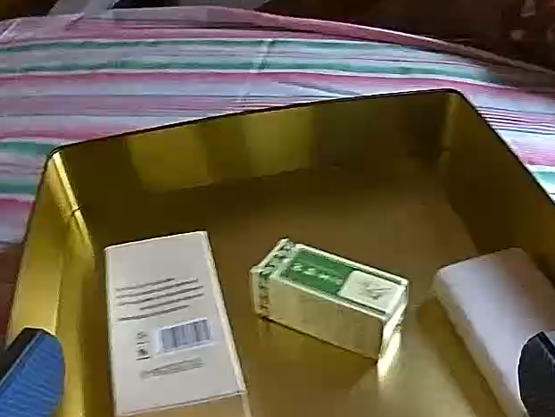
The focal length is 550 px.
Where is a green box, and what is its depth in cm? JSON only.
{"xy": [329, 297], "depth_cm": 25.6}
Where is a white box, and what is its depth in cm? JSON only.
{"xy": [173, 333], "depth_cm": 21.6}
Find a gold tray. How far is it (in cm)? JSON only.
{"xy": [294, 137], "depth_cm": 36.3}
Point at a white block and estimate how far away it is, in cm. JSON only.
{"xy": [508, 324], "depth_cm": 25.0}
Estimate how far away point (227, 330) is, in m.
0.218
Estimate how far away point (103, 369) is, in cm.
26.3
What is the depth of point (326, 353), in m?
0.269
